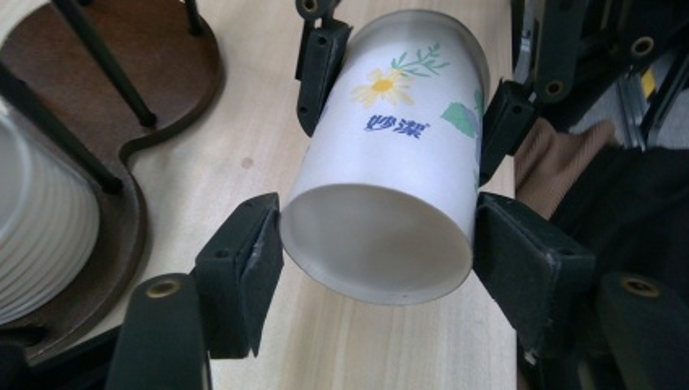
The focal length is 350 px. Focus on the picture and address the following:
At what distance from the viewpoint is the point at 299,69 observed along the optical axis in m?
0.13

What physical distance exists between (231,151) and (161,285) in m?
0.13

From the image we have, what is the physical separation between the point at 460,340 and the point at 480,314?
0.02 m

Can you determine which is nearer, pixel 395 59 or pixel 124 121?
pixel 395 59

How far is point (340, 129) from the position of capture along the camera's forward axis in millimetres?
95

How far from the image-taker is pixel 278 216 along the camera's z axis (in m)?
0.09

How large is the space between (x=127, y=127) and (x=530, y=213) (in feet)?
0.59

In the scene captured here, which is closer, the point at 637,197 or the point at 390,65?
the point at 390,65

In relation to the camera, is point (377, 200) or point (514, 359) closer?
point (377, 200)

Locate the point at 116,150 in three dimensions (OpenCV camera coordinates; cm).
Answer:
(-10.9, -2.1, 16.7)

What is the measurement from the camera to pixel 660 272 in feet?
0.72

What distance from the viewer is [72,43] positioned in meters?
0.19

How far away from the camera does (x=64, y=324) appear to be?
13.6cm

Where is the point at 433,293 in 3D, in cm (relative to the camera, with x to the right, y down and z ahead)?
(2.6, 2.9, 10.4)

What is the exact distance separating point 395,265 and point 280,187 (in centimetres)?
9.9

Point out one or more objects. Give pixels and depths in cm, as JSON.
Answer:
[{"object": "cup", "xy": [382, 163], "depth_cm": 8.3}]

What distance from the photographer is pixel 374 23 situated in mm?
128

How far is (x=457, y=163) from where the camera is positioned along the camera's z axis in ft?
0.30
